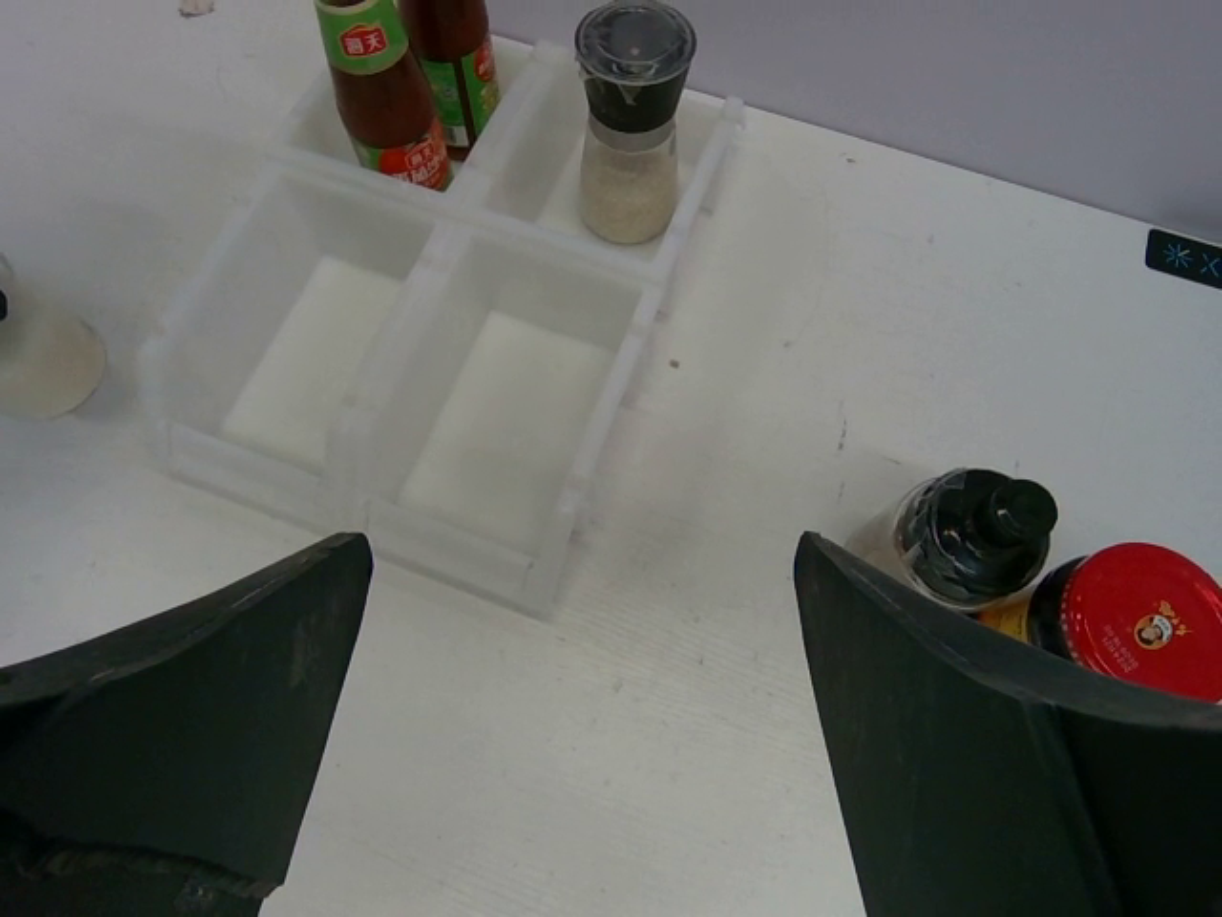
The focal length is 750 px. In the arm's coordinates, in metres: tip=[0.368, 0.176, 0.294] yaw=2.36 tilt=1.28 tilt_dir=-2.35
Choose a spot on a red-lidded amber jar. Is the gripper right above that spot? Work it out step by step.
Red-lidded amber jar: at (1140, 621)
Spot straight below the gripper: (602, 696)
Error right in the picture ≈ 0.210 m
Error up in the picture ≈ 0.015 m
Picture right, in the arm's axes = (cos(yaw), sin(yaw)) = (cos(2.36), sin(2.36)) = (-0.710, 0.704)
Picture up, in the arm's axes = (-sin(yaw), cos(yaw)) = (-0.704, -0.710)
Move = error right * picture right + error up * picture up = 0.210 * (-0.710, 0.704) + 0.015 * (-0.704, -0.710) = (-0.160, 0.137) m
New position = tip + move = (0.368, 0.176) + (-0.160, 0.137) = (0.208, 0.313) m
Distance to move = sqrt((-0.160)^2 + 0.137^2) = 0.211 m
Lined up (within 0.02 m)? 0.211 >= 0.02, so no
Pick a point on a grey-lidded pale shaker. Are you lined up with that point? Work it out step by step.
Grey-lidded pale shaker: at (631, 134)
Spot straight below the gripper: (602, 696)
Error right in the picture ≈ 0.015 m
Error up in the picture ≈ 0.288 m
Picture right, in the arm's axes = (cos(yaw), sin(yaw)) = (cos(2.36), sin(2.36)) = (-0.710, 0.704)
Picture up, in the arm's axes = (-sin(yaw), cos(yaw)) = (-0.704, -0.710)
Move = error right * picture right + error up * picture up = 0.015 * (-0.710, 0.704) + 0.288 * (-0.704, -0.710) = (-0.213, -0.194) m
New position = tip + move = (0.368, 0.176) + (-0.213, -0.194) = (0.155, -0.018) m
Distance to move = sqrt((-0.213)^2 + (-0.194)^2) = 0.288 m
Lined up (within 0.02 m)? 0.288 >= 0.02, so no
